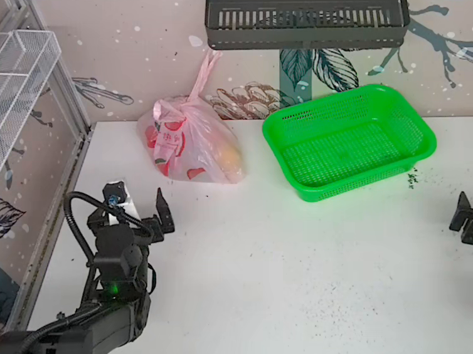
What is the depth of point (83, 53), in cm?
111.8
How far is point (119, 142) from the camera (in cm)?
122.3
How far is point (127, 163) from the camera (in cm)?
117.9
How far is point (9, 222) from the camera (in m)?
0.971
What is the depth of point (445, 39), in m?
1.117
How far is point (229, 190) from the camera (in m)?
1.085
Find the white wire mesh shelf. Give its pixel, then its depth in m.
(21, 60), 0.947 m
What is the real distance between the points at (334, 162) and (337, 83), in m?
0.223
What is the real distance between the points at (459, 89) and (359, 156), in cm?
33.5
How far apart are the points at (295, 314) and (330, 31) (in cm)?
65.1
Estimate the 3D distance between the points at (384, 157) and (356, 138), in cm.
9.3
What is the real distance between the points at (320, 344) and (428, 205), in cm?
43.8
